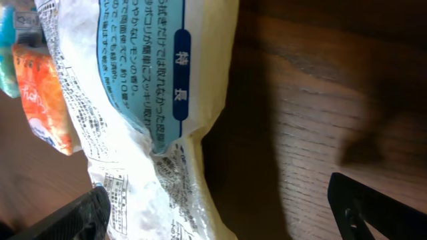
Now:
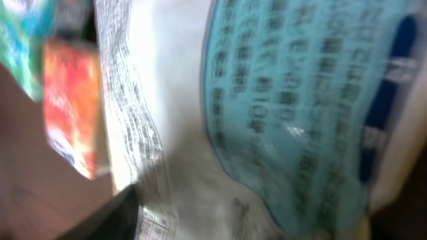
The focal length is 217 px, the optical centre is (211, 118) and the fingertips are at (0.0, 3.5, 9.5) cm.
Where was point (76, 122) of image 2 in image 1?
[48, 111]
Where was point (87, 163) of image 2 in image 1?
[63, 143]
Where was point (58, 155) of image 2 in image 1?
[41, 140]
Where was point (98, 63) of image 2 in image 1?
[53, 64]
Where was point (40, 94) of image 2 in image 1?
[17, 92]
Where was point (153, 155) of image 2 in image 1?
[99, 127]
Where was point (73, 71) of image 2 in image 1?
[37, 72]
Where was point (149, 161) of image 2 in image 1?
[98, 133]
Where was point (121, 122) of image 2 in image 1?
[73, 106]
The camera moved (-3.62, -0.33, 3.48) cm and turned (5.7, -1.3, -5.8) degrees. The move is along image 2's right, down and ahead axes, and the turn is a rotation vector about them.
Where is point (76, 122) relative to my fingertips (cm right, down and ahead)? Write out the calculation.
Match in image 1: (48, 111)
Lens distortion: small
With the camera's turn undone = (48, 111) rotated by (-5.7, 1.3, 5.8) degrees = (56, 117)
Disparity in x = 56 - 76 = -20 px
Pixels from centre = 56 - 211 = -155 px
Depth = (focal length * move right - pixels from centre * move ahead) / disparity = (217 * (-3.62) - (-155) * 3.48) / (-20) = (-785.54 - (-539.4)) / (-20) = -246.14 / (-20) = 12.3 cm
Right of the camera = (x - centre x) * depth / focal length = (76 - 211) * 12.3 / 217 = -7.7 cm
Down from the camera = (y - centre y) * depth / focal length = (122 - 118) * 12.3 / 217 = 0.2 cm
From the fingertips = (right, down, depth) - fingertips = (-7.7, 0.2, 12.3) - (0.0, 3.5, 9.5) = (-7.7, -3.3, 2.8) cm
Would closing now pinch that exact spot? no
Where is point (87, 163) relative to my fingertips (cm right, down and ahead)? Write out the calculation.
Match in image 1: (63, 143)
Lens distortion: small
With the camera's turn undone = (63, 143) rotated by (-5.7, 1.3, 5.8) degrees = (65, 150)
Disparity in x = 65 - 87 = -22 px
Pixels from centre = 65 - 211 = -146 px
Depth = (focal length * move right - pixels from centre * move ahead) / disparity = (217 * (-3.62) - (-146) * 3.48) / (-22) = (-785.54 - (-508.08)) / (-22) = -277.46 / (-22) = 12.6 cm
Right of the camera = (x - centre x) * depth / focal length = (87 - 211) * 12.6 / 217 = -7.2 cm
Down from the camera = (y - centre y) * depth / focal length = (163 - 118) * 12.6 / 217 = 2.6 cm
From the fingertips = (right, down, depth) - fingertips = (-7.2, 2.6, 12.6) - (0.0, 3.5, 9.5) = (-7.2, -0.9, 3.1) cm
Would closing now pinch that exact spot? no
